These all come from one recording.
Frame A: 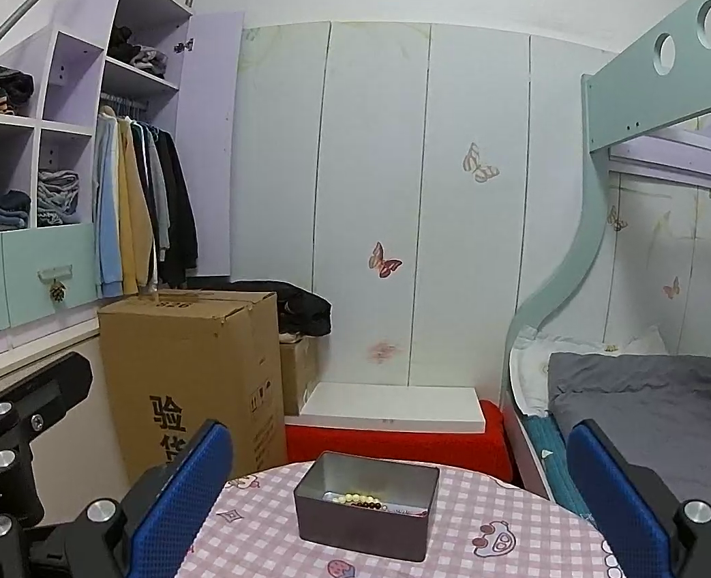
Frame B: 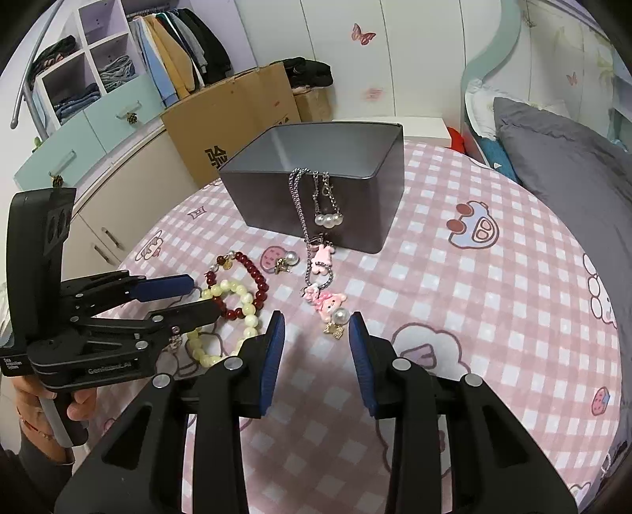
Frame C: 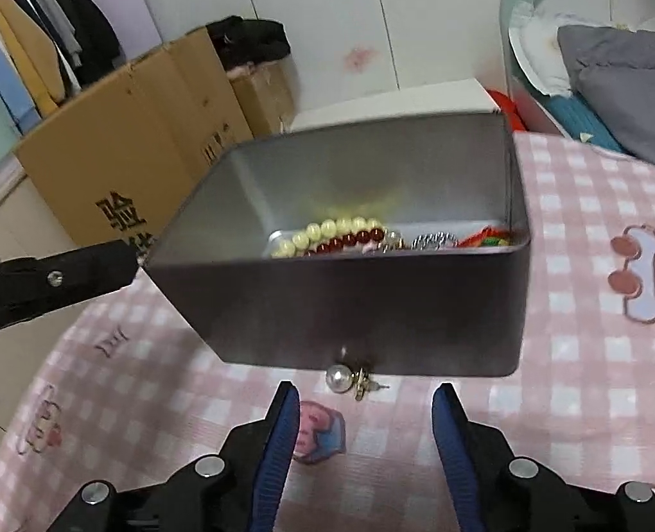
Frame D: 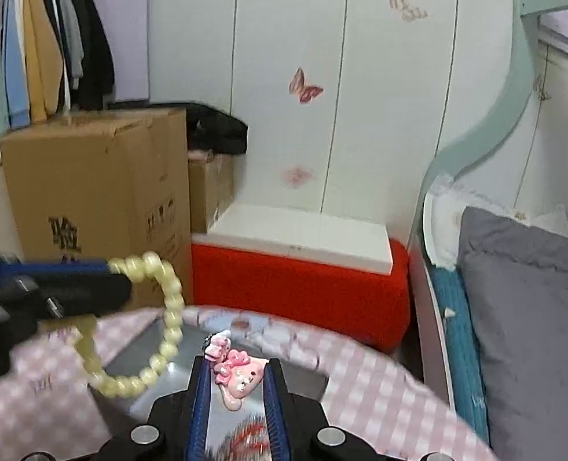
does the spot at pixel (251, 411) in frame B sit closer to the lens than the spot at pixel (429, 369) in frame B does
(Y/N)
Y

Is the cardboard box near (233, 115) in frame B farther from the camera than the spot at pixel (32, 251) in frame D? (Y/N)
N

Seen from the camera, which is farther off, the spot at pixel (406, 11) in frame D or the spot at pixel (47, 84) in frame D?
the spot at pixel (406, 11) in frame D

